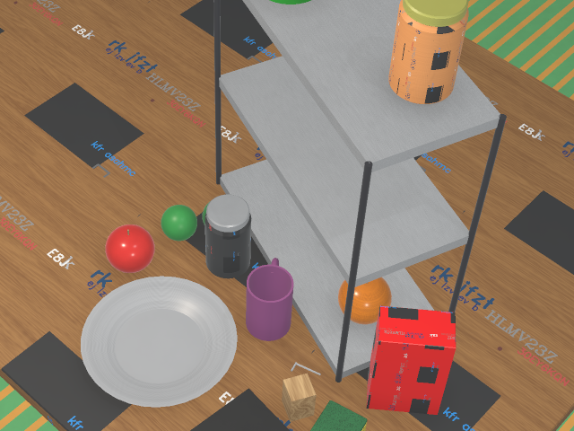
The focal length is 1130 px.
the block near (299, 397) depth from viewpoint	1.55 m.
physical length of the mug near (269, 313)	0.12 m.
the mug near (269, 313) width	0.06 m.
the mug near (269, 313) depth	1.62 m.
estimated width of the ball near (178, 223)	0.06 m.
